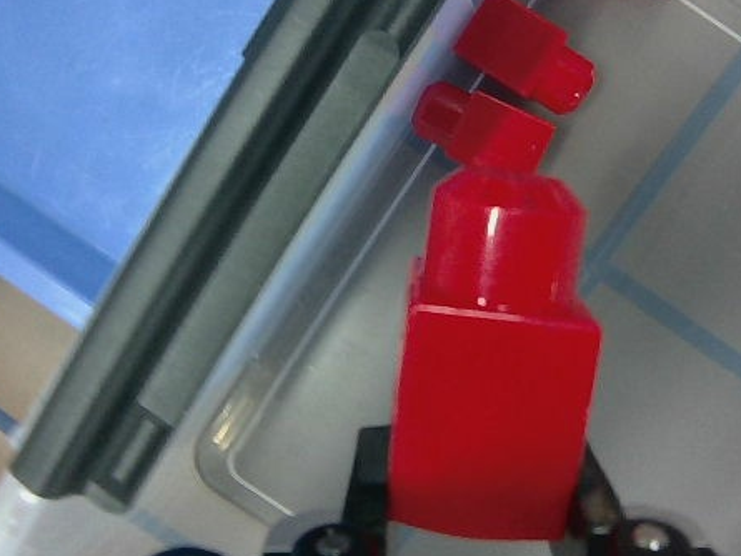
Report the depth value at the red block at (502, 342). 121 mm
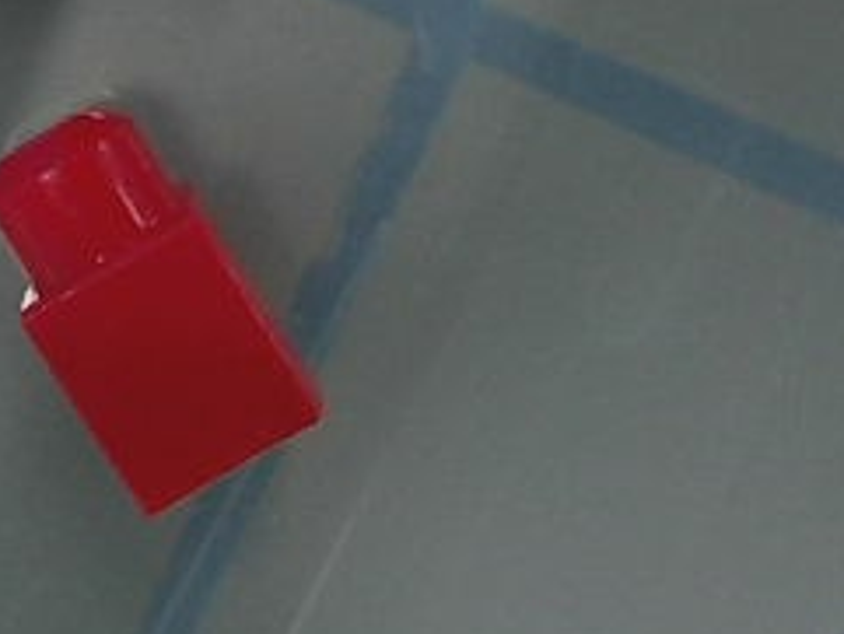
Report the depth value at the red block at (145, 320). 238 mm
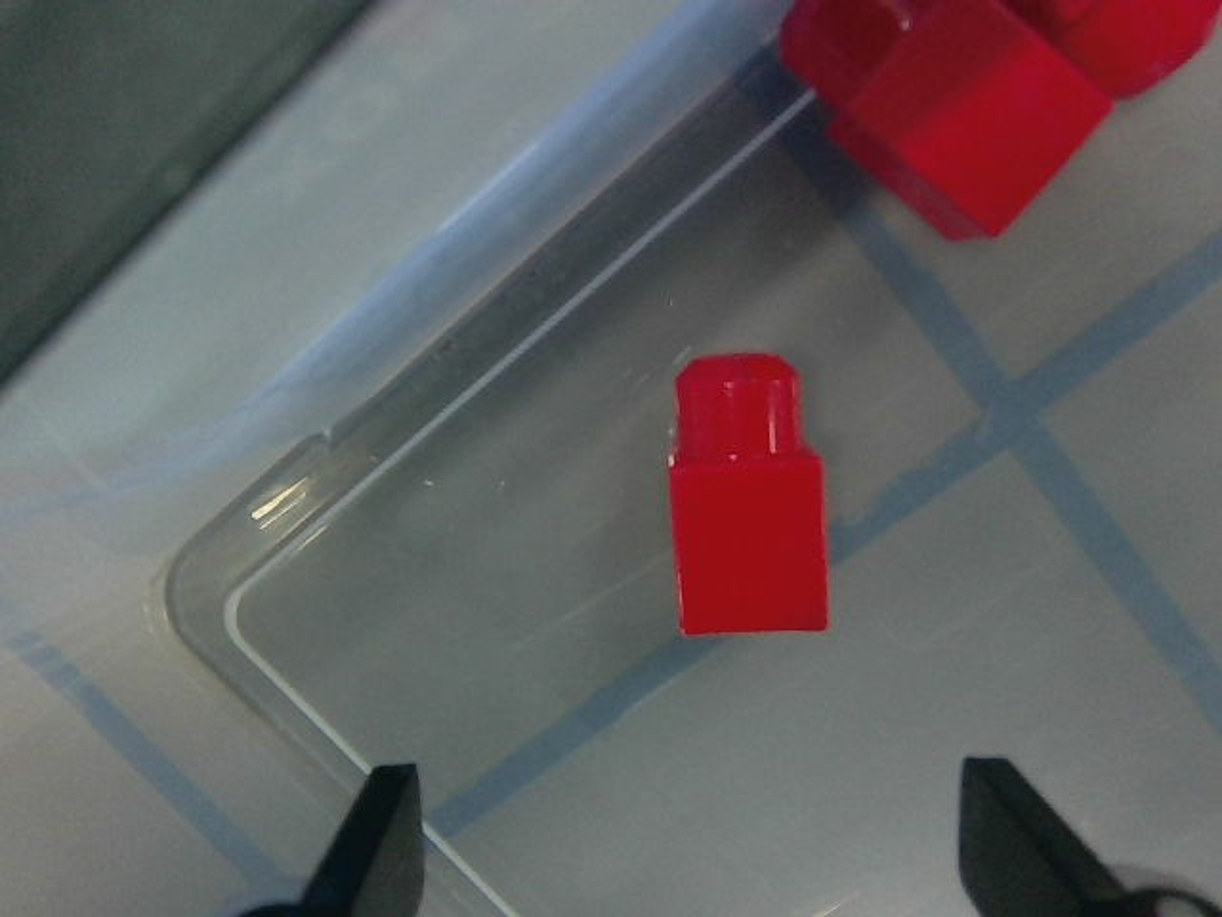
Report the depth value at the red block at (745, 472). 178 mm
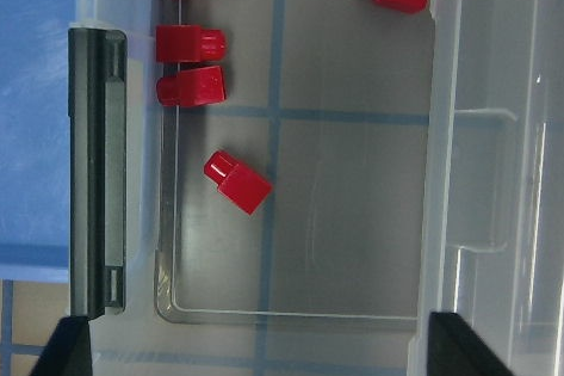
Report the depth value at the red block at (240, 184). 464 mm
